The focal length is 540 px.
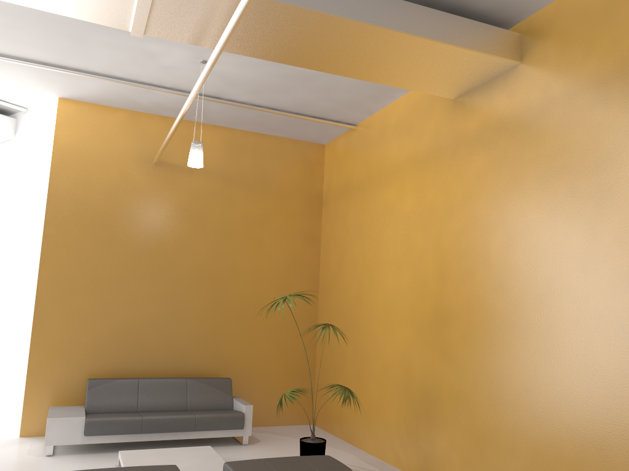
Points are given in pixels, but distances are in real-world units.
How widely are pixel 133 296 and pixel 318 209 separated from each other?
10.4 ft

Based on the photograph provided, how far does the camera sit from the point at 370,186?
7.47 metres

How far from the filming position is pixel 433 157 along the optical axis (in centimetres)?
616

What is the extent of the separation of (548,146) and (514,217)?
0.68 meters

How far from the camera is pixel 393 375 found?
256 inches

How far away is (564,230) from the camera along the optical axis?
4396 millimetres

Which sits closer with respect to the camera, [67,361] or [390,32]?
[390,32]

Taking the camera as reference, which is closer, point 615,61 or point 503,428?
point 615,61

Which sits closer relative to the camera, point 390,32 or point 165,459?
point 390,32

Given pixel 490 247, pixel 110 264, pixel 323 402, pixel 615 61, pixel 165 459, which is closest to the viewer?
pixel 615 61

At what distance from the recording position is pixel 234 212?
8.31 meters

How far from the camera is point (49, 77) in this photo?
6.84 m

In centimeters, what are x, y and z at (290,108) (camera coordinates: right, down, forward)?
(-33, -175, 753)

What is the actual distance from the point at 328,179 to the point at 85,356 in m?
4.41

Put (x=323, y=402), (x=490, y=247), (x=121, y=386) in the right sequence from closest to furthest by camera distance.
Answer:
(x=490, y=247), (x=121, y=386), (x=323, y=402)

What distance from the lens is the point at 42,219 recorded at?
7.29m

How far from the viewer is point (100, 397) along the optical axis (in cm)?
688

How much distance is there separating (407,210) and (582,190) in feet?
8.16

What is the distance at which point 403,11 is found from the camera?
455 cm

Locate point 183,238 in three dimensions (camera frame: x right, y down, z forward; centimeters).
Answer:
(-192, 5, 796)

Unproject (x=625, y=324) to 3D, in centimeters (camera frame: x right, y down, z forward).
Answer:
(219, 63, 383)

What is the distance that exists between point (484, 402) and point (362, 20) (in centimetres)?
355

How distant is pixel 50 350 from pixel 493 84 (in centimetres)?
625
